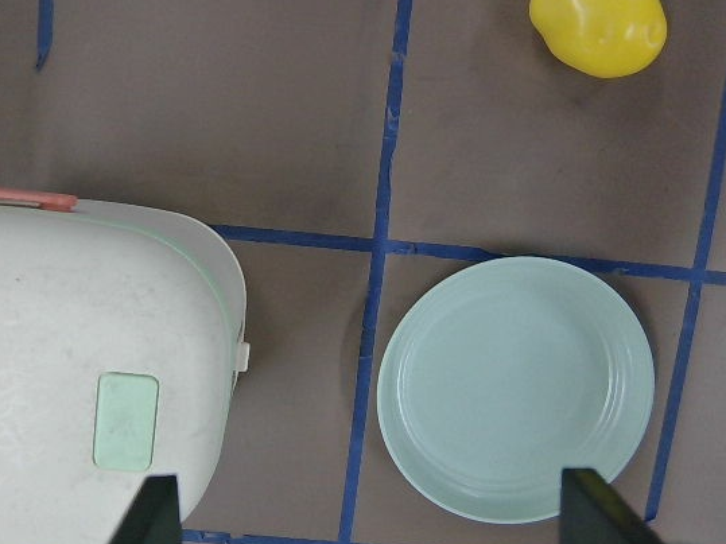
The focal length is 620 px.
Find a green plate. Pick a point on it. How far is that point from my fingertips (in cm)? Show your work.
Where the fingertips would meet: pixel (366, 488), depth ~ 16.0 cm
Green plate: pixel (519, 372), depth ~ 46.4 cm
Forward = object depth - fingertip depth = 46.4 - 16.0 = 30.4 cm
Right of the fingertips ~ 13.4 cm
Down from the fingertips ~ 2.8 cm
Straight-line distance = sqrt(forward**2 + right**2 + down**2) = sqrt(30.4**2 + 13.4**2 + 2.8**2) = 33.3 cm
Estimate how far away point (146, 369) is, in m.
0.274
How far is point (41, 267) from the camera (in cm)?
26.7
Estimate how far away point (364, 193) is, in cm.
44.8
